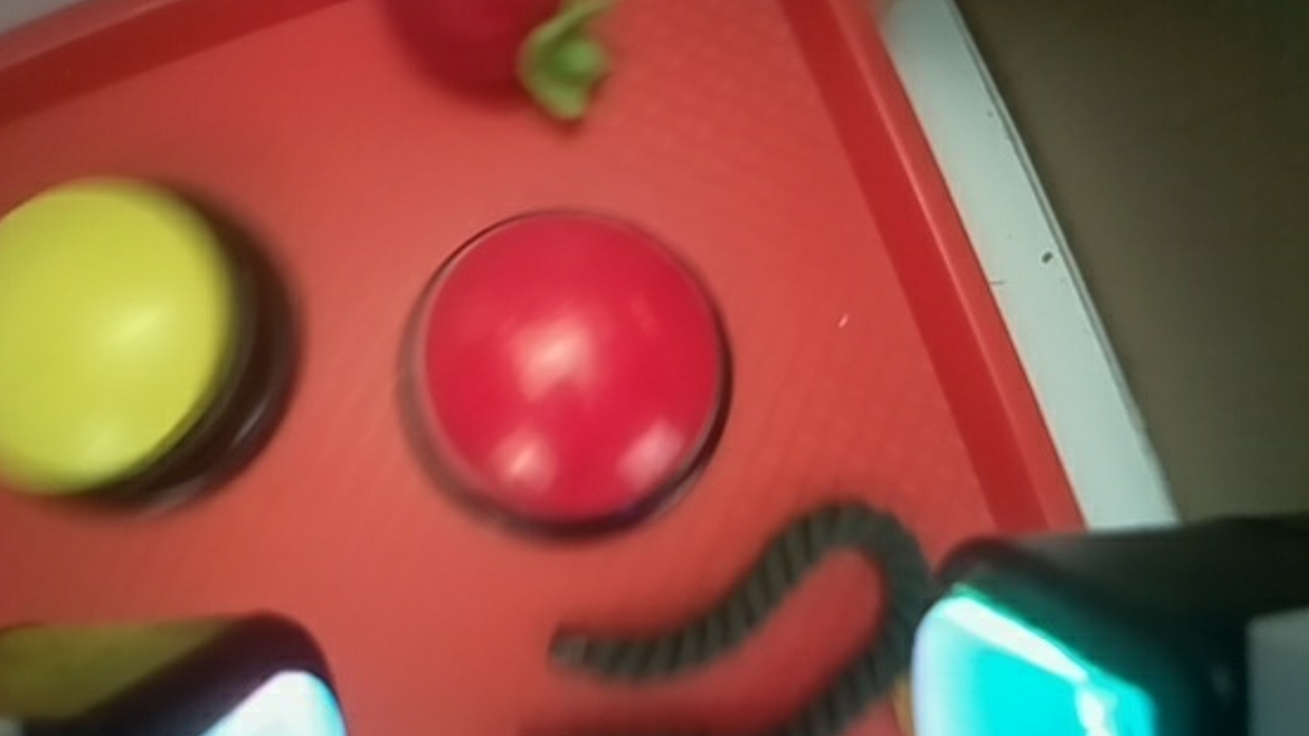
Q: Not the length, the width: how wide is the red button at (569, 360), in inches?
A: Looks like 2.9 in.
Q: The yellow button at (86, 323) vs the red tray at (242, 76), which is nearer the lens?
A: Going with the yellow button.
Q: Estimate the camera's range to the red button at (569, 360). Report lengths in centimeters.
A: Close to 17.5 cm.
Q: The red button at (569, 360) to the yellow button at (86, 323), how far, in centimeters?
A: About 11.1 cm, straight-line.
